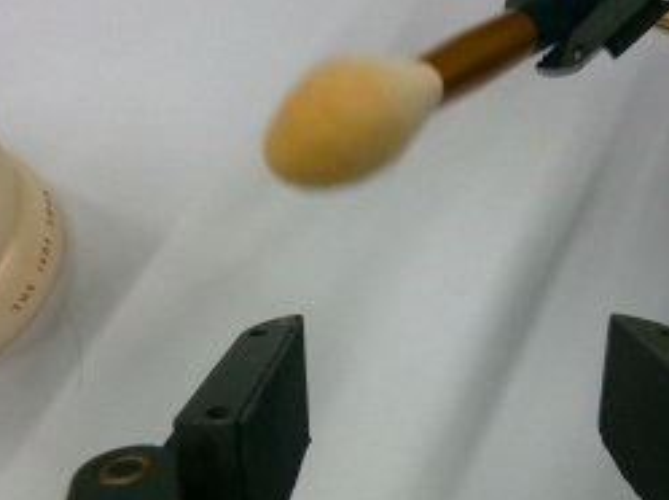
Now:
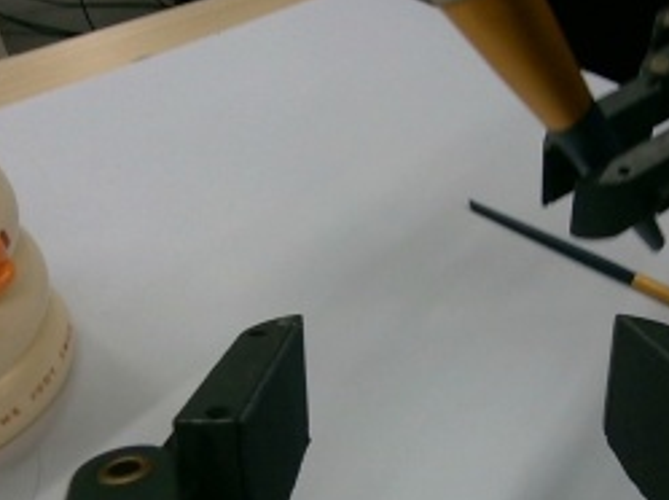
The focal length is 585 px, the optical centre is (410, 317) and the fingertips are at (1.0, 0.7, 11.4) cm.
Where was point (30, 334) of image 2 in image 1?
[11, 212]
